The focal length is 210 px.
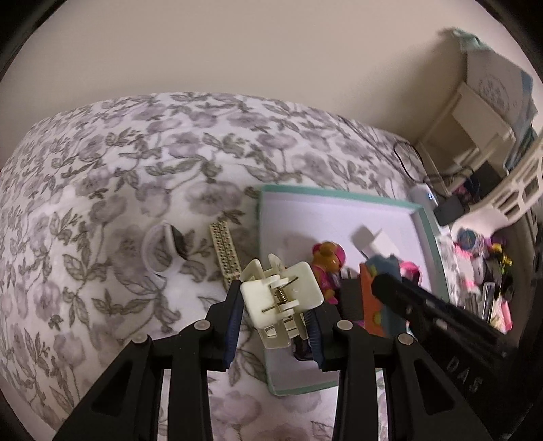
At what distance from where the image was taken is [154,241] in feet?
0.707

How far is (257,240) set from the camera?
0.241 meters

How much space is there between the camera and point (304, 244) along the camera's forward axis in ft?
0.815

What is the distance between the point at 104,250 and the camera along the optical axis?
0.195 m

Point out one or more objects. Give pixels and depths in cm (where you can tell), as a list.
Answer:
- cream slotted basket (519, 189)
- beige perforated strip (225, 255): 21.2 cm
- grey floral bedspread (101, 203): 21.8 cm

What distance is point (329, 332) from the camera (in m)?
0.074

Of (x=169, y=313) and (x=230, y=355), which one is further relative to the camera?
(x=169, y=313)

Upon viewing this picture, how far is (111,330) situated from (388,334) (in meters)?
0.261

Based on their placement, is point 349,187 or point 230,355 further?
point 349,187

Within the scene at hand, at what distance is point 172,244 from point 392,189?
1.205 feet

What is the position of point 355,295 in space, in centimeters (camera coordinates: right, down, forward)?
(8.9, 6.6, 20.1)

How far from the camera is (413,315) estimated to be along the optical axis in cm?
9.2

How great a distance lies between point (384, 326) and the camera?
0.390ft

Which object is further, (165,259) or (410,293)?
(165,259)

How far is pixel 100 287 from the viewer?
175 millimetres

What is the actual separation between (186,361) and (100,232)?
0.801 ft

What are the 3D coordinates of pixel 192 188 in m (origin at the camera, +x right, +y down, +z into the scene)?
(-0.102, -0.058, 0.255)

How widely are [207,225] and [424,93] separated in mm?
630
